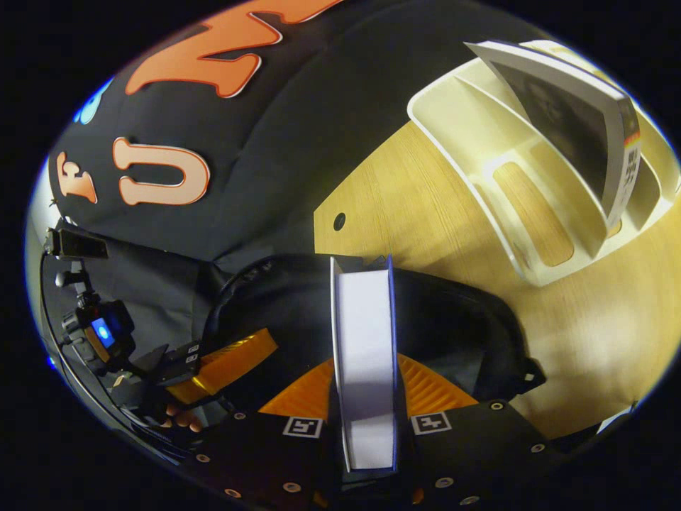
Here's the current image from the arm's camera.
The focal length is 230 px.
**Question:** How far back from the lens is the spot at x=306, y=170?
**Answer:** The camera is 0.597 m from the spot at x=306, y=170.

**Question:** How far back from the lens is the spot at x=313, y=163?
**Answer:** The camera is 0.575 m from the spot at x=313, y=163.

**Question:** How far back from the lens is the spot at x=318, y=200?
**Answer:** The camera is 0.757 m from the spot at x=318, y=200.

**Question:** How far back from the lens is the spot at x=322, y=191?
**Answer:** The camera is 0.713 m from the spot at x=322, y=191.

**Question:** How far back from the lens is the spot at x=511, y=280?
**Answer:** The camera is 0.246 m from the spot at x=511, y=280.

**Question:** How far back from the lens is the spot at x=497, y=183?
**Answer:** The camera is 0.276 m from the spot at x=497, y=183.

